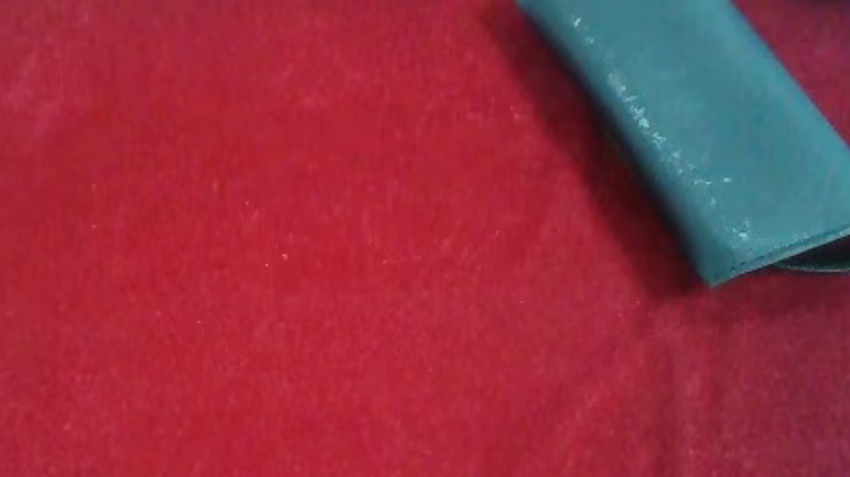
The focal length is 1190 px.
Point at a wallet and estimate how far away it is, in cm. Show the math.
Pixel: (694, 92)
Edges: (635, 162), (781, 64)
Span in pixels = sqrt((781 - 635)^2 + (162 - 64)^2) = 176 px
Real span ≈ 6.7 cm
Distance from the camera = focal length * real span / span in pixels = 1190 * 6.7 / 176 = 45.3 cm
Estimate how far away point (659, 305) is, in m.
0.434
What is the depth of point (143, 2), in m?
0.522
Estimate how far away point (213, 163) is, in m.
0.472
